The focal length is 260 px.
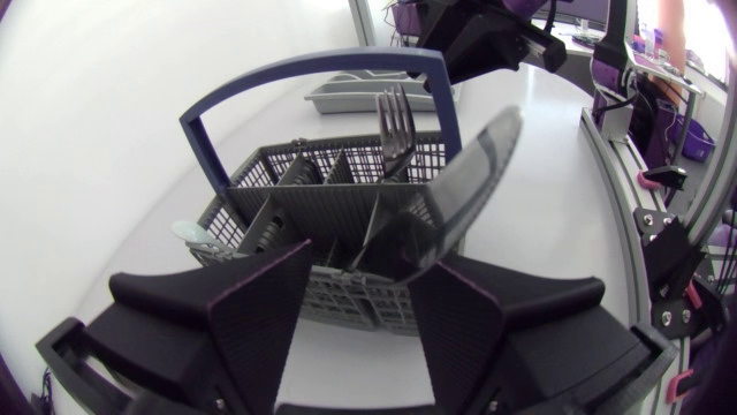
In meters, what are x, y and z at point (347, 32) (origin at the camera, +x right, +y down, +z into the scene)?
(-0.055, -0.813, 1.198)

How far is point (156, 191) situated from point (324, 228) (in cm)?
56.5

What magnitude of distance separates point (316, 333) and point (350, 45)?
1351mm

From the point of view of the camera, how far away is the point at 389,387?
0.172m

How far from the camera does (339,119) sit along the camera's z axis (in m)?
0.583

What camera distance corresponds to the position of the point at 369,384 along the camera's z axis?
7.00 inches

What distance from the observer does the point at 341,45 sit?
1169mm

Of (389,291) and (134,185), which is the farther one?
(134,185)

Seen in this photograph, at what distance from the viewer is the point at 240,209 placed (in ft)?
0.827

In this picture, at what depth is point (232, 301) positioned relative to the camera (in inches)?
1.82

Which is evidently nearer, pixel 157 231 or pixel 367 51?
pixel 367 51

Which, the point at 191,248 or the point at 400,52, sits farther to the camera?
the point at 191,248

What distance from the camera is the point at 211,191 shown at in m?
0.485

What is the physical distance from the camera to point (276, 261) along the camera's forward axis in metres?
0.074

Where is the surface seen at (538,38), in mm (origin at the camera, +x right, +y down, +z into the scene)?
(130, -108, 132)

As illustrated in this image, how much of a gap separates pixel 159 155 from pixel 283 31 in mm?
635

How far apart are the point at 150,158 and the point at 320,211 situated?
569 millimetres
